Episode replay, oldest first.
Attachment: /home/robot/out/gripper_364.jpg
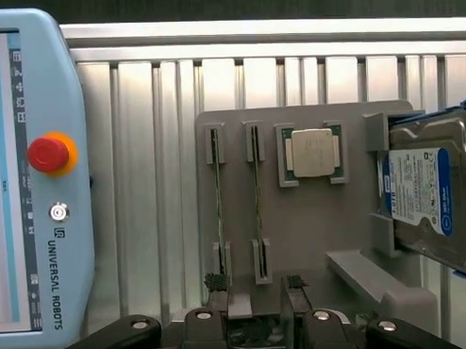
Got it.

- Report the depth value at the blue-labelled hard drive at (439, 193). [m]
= 0.248
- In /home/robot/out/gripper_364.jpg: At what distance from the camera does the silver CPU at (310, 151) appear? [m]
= 0.338
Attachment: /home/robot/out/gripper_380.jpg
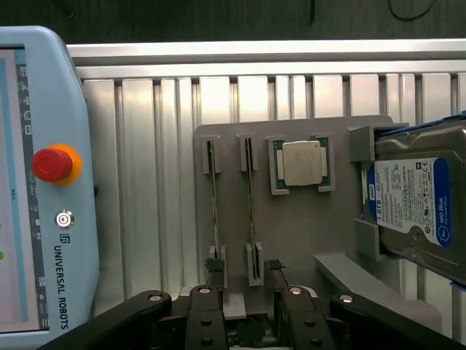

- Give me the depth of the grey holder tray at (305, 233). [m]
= 0.297
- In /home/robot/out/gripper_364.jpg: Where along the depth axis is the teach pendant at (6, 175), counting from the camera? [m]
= 0.322
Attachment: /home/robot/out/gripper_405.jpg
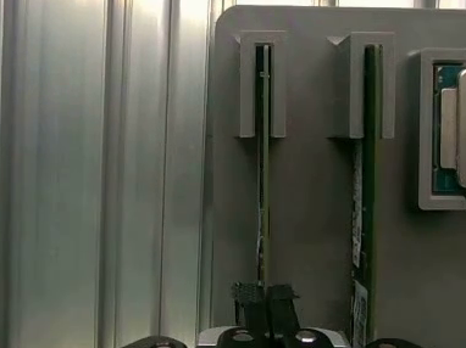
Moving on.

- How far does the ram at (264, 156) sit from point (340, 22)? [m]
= 0.062
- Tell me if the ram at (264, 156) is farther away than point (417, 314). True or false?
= False.
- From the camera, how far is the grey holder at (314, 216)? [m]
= 0.182
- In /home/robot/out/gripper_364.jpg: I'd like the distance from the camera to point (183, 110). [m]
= 0.357
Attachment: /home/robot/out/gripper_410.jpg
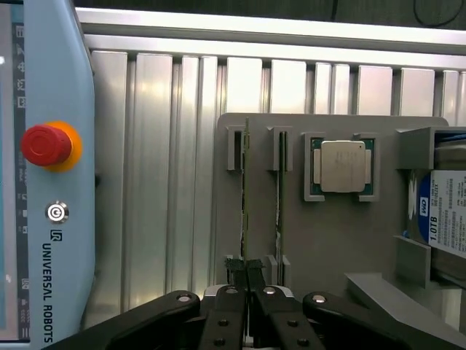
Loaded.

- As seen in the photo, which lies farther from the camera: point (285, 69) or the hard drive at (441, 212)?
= point (285, 69)
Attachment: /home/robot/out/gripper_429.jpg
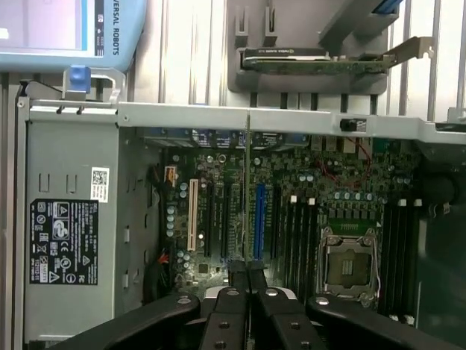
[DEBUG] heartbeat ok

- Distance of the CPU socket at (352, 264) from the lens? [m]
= 0.369
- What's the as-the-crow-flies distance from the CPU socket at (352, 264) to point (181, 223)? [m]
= 0.222
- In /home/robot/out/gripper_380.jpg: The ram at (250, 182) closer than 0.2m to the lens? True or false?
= False.
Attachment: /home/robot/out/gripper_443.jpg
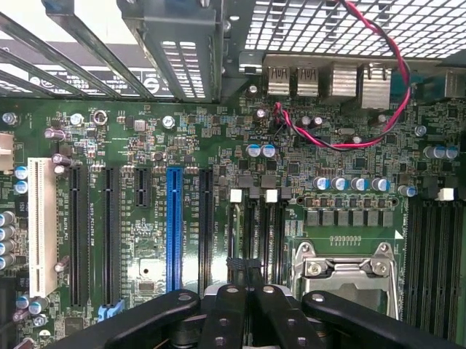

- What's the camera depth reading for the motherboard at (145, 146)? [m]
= 0.186
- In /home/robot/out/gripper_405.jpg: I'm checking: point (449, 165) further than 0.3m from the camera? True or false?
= False.
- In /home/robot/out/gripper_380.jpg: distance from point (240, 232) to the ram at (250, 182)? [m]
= 0.054
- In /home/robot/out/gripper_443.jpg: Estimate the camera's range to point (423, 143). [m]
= 0.197
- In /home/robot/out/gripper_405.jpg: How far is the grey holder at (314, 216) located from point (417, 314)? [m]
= 0.056
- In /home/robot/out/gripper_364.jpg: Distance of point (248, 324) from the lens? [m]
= 0.317
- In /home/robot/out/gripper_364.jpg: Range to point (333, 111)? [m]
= 0.352
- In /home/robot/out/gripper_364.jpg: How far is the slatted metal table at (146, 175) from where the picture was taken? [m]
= 0.359
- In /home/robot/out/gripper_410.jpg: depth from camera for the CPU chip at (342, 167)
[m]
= 0.238
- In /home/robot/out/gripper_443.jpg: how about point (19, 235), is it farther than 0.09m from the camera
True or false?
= True.
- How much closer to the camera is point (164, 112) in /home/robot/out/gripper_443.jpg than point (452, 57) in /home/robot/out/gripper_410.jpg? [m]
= 0.076
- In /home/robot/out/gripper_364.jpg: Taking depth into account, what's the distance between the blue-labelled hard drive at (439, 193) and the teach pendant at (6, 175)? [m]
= 0.345
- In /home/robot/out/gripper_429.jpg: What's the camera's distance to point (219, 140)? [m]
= 0.269
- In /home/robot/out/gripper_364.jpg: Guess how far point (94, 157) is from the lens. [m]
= 0.356
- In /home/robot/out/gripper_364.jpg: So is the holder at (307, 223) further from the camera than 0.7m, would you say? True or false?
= False.
